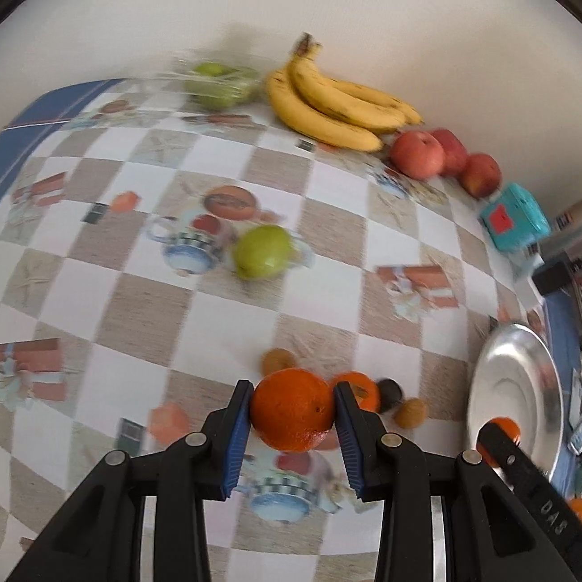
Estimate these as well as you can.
Operator: If this image were a map with north pointing up, which of the green fruit located at (x=263, y=251) or the small orange located at (x=507, y=425) would lie further north?
Robot: The green fruit.
Operator: Is the small orange located at (x=507, y=425) neither right of the centre nor in the exact middle of the photo?
Robot: No.
Operator: Name the side of the green fruit located at (x=263, y=251) where the small orange located at (x=507, y=425) is, right or left.
Robot: Right.
